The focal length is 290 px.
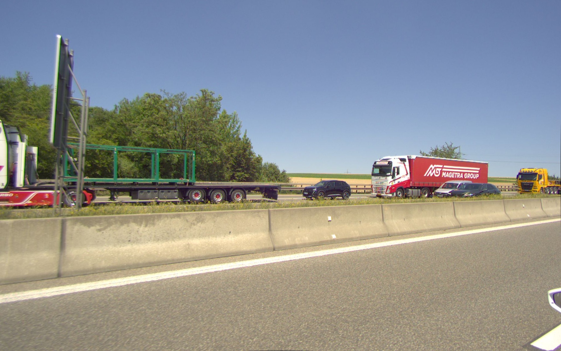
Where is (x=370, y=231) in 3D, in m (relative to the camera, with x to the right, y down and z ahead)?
(2.26, 1.34, 7.42)

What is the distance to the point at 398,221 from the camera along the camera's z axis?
26.8 feet

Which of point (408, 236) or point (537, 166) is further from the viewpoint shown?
point (537, 166)

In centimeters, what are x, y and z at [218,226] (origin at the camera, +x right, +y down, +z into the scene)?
(-123, 90, 551)

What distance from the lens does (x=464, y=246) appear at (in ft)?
21.7

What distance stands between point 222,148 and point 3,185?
73.2 ft

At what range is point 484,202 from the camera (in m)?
10.8

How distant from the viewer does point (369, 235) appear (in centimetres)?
736

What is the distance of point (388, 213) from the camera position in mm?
8050

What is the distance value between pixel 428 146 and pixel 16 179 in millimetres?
63119

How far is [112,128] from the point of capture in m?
34.3

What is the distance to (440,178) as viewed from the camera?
2977 cm

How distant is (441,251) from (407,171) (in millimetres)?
22844

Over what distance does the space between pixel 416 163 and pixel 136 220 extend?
27.8m

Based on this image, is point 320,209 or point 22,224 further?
point 320,209

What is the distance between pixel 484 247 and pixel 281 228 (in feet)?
15.1

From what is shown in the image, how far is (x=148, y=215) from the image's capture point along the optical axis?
16.3 ft

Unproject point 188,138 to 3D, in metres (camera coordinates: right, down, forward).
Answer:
(-11.73, -4.66, 35.84)

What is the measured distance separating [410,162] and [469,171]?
1023 cm

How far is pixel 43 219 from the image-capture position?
13.9 feet

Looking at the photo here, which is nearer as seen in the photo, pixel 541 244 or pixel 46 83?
pixel 46 83

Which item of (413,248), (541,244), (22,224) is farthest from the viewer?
(541,244)

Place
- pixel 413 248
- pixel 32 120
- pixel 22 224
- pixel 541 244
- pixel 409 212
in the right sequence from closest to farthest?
pixel 22 224 → pixel 413 248 → pixel 541 244 → pixel 409 212 → pixel 32 120
